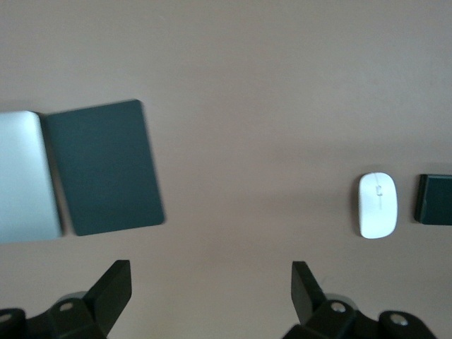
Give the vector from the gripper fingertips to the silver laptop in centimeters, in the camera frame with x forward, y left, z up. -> (28.6, 32.0, -0.4)
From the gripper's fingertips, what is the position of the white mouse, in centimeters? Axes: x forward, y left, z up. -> (27.2, -25.0, 3.8)
